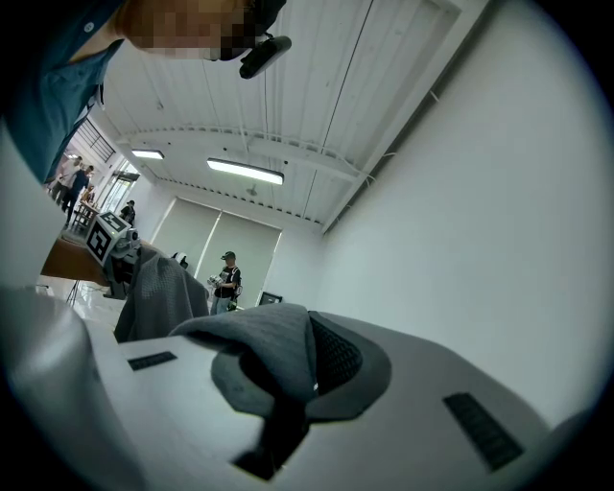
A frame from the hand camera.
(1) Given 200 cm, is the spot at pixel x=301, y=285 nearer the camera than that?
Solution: no
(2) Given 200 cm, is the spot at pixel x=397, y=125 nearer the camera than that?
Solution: yes
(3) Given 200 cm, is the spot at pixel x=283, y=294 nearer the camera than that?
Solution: no
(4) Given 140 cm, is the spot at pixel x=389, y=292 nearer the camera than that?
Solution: yes
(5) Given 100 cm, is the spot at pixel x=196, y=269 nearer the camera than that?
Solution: no
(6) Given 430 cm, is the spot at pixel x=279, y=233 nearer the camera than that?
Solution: yes
